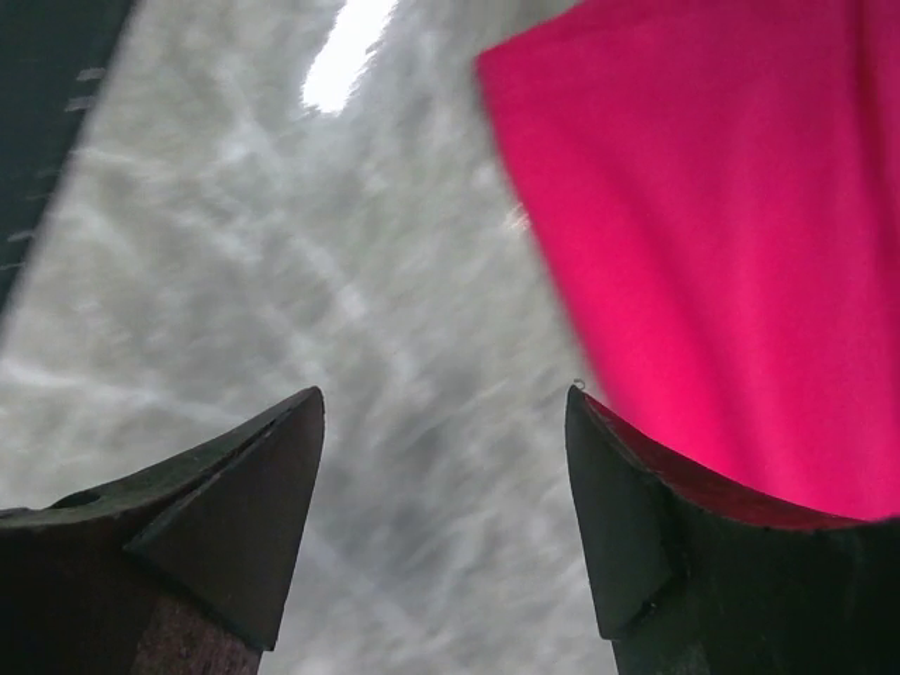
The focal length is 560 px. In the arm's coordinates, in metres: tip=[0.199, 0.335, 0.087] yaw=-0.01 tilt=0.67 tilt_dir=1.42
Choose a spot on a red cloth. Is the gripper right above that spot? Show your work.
Red cloth: pixel (701, 148)
Spot straight below the gripper: (428, 341)
Error right in the image ≈ 0.103 m
Error up in the image ≈ 0.075 m
Image right, in the arm's axes = (cos(yaw), sin(yaw)) = (cos(-0.01), sin(-0.01)) = (1.000, -0.010)
Image up, in the arm's axes = (-sin(yaw), cos(yaw)) = (0.010, 1.000)
Move = error right · image right + error up · image up = 0.103 · (1.000, -0.010) + 0.075 · (0.010, 1.000) = (0.104, 0.074) m
Target = tip + move = (0.199, 0.335) + (0.104, 0.074) = (0.303, 0.409) m
Length of the move = √(0.104² + 0.074²) = 0.128 m
Lined up (within 0.02 m)? 0.128 ≥ 0.02, so no
